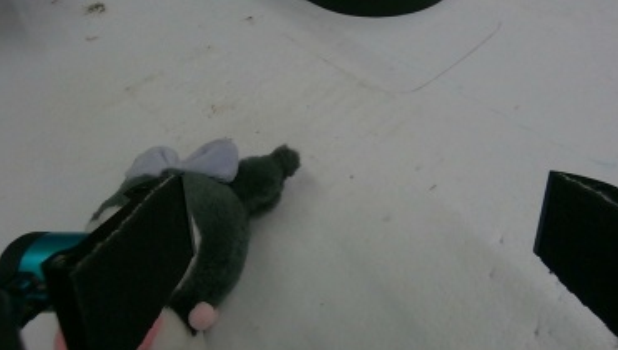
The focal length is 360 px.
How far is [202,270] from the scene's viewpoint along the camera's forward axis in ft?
0.433

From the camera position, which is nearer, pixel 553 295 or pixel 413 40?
pixel 553 295

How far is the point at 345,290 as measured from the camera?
164 millimetres

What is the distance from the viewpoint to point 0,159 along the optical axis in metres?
0.235

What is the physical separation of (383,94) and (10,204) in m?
0.233

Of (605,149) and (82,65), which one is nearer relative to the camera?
(605,149)

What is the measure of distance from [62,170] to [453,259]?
0.750 ft

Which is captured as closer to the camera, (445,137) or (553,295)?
(553,295)

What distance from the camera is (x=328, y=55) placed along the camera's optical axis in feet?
0.896

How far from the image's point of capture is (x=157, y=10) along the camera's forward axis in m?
0.338

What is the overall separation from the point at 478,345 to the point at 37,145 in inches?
10.91

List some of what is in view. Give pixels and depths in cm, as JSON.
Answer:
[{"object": "toy", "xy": [214, 214], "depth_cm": 13.9}]

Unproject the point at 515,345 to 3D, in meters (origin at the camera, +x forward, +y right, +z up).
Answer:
(0.144, 0.084, -0.070)

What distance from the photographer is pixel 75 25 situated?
13.09 inches

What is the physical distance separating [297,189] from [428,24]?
19.0 centimetres

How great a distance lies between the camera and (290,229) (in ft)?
0.611

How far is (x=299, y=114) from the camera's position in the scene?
0.237 m

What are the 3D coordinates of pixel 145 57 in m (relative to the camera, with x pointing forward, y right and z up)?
(0.292, -0.130, 0.094)
